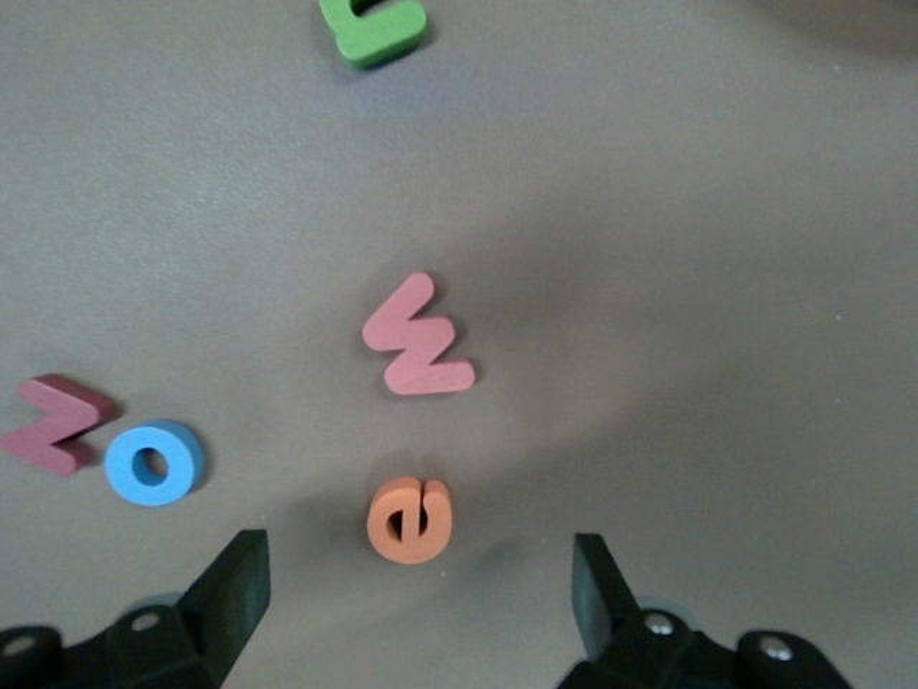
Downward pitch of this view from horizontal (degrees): 79°
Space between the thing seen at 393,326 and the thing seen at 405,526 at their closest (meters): 0.03 m
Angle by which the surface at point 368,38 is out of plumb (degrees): 89°
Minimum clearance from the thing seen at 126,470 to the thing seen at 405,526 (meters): 0.05 m
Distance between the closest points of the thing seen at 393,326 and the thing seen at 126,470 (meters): 0.06 m
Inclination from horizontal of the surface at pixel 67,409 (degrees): 2°
